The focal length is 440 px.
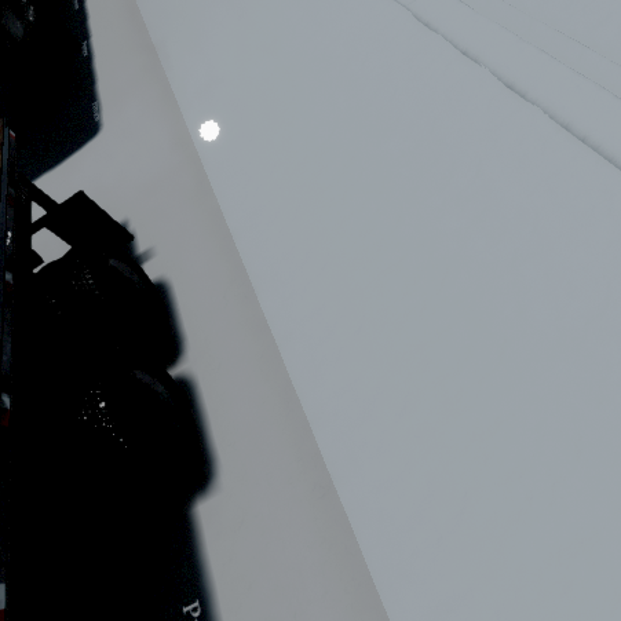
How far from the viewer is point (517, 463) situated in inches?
89.1

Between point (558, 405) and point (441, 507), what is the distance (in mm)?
824

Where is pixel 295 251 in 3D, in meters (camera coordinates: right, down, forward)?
(-0.12, -0.46, 3.57)

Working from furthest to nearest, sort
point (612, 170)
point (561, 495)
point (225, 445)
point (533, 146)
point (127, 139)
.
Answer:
1. point (127, 139)
2. point (225, 445)
3. point (533, 146)
4. point (612, 170)
5. point (561, 495)

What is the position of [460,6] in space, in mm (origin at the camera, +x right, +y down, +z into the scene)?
(1354, -2737, 4199)

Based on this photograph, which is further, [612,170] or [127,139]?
[127,139]

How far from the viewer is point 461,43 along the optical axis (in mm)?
3959

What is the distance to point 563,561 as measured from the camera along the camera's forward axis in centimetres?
201

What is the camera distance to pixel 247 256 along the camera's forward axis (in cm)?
375

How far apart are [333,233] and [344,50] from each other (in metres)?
2.30

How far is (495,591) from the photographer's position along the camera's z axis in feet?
6.68

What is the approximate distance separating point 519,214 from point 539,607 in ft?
7.43

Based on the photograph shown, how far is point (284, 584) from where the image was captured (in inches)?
111

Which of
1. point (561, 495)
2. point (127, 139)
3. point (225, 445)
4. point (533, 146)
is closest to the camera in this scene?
point (561, 495)

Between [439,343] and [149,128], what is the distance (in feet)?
18.2

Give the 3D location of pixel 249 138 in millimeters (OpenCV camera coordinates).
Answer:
(-612, -1709, 4526)

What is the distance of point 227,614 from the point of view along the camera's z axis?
2854 millimetres

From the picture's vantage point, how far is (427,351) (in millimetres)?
2758

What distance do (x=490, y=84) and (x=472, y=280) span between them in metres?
1.81

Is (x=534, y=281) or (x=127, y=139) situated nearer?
(x=534, y=281)

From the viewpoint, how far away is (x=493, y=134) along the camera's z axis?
11.1 ft

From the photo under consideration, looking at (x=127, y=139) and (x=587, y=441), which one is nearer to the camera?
(x=587, y=441)

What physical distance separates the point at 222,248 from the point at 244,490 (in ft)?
8.07
